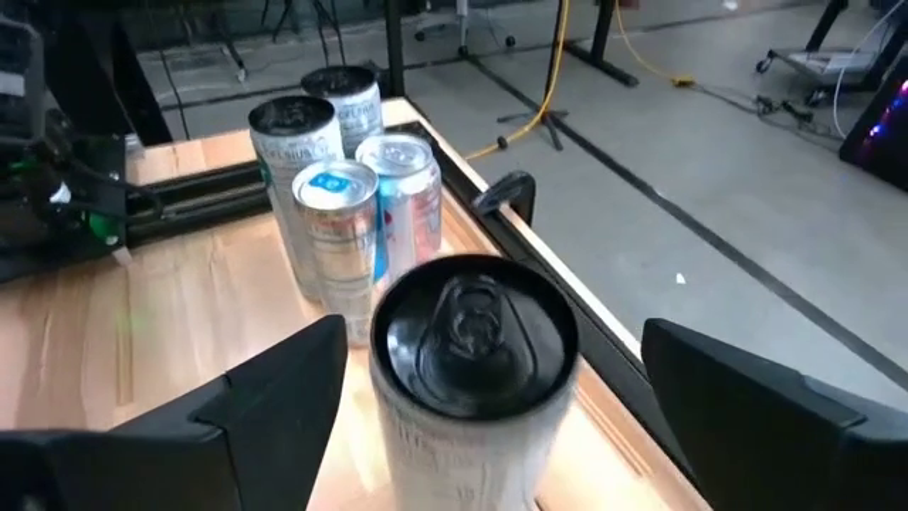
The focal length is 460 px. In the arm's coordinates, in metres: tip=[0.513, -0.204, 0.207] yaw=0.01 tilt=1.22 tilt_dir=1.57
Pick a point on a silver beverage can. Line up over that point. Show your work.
Silver beverage can: at (475, 354)
Going straight down, the gripper lands at: (503, 356)
Offset right in the image ~ -0.007 m
Offset up in the image ~ 0.000 m
Image right, in the arm's axes = (cos(yaw), sin(yaw)) = (cos(0.01), sin(0.01)) = (1.000, 0.010)
Image up, in the arm's axes = (-sin(yaw), cos(yaw)) = (-0.010, 1.000)
Move = offset right * image right + offset up * image up = -0.007 * (1.000, 0.010) + 0.000 * (-0.010, 1.000) = (-0.007, 0.000) m
Target = tip + move = (0.513, -0.204) + (-0.007, 0.000) = (0.506, -0.204) m
Distance to move = sqrt((-0.007)**2 + 0.000**2) = 0.007 m
Lined up already (within 0.02 m)? 0.007 < 0.02, so yes
